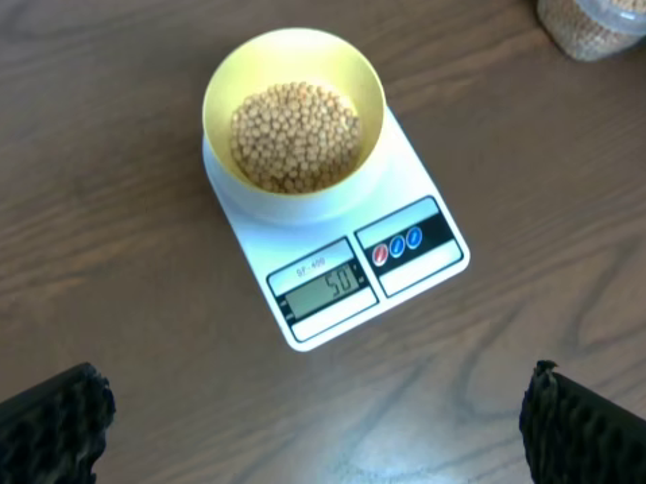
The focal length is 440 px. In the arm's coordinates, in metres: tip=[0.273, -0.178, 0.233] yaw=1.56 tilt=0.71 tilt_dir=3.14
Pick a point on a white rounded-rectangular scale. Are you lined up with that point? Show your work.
White rounded-rectangular scale: at (422, 185)
Where the gripper would land if lowered vertically: (320, 368)
Gap right in the image ≈ 0.077 m
Gap up in the image ≈ 0.136 m
Image right, in the arm's axes = (cos(yaw), sin(yaw)) = (cos(1.56), sin(1.56)) = (0.011, 1.000)
Image up, in the arm's axes = (-sin(yaw), cos(yaw)) = (-1.000, 0.011)
Move = gap right × image right + gap up × image up = 0.077 × (0.011, 1.000) + 0.136 × (-1.000, 0.011) = (-0.135, 0.078) m
New position = tip + move = (0.273, -0.178) + (-0.135, 0.078) = (0.138, -0.100) m
Length of the move = √((-0.135)² + 0.078²) = 0.156 m
Lined up (within 0.02 m)? 0.156 ≥ 0.02, so no
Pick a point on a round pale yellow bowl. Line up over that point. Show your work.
Round pale yellow bowl: at (220, 104)
Where the gripper would land if lowered vertically: (320, 368)
Gap right in the image ≈ -0.071 m
Gap up in the image ≈ 0.176 m
Image right, in the arm's axes = (cos(yaw), sin(yaw)) = (cos(1.56), sin(1.56)) = (0.011, 1.000)
Image up, in the arm's axes = (-sin(yaw), cos(yaw)) = (-1.000, 0.011)
Move = gap right × image right + gap up × image up = -0.071 × (0.011, 1.000) + 0.176 × (-1.000, 0.011) = (-0.177, -0.069) m
New position = tip + move = (0.273, -0.178) + (-0.177, -0.069) = (0.096, -0.247) m
Length of the move = √((-0.177)² + (-0.069)²) = 0.190 m
Lined up before moving (within 0.02 m)? 0.190 ≥ 0.02, so no
